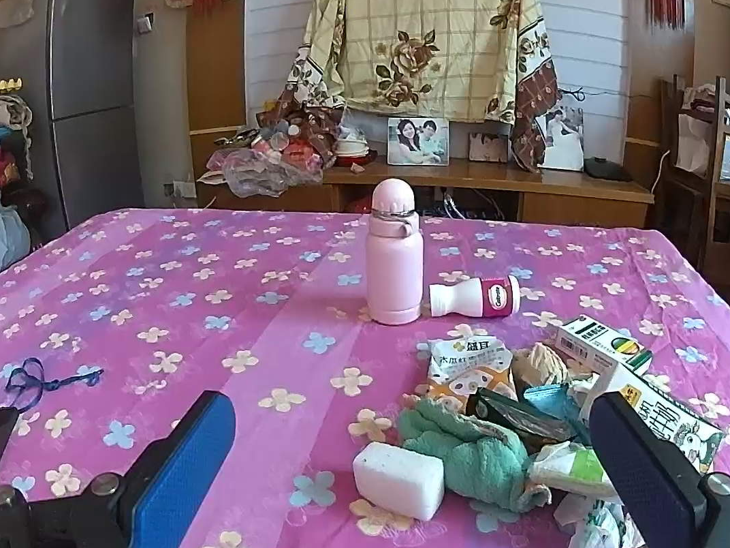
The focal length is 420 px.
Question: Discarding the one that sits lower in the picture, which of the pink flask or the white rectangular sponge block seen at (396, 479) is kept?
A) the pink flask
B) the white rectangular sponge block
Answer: A

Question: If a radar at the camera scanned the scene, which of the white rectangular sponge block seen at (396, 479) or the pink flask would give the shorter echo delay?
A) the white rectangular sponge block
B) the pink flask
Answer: A

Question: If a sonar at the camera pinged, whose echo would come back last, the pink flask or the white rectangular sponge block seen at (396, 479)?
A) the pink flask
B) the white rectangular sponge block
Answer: A

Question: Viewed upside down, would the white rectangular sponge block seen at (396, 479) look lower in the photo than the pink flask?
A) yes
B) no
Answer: B

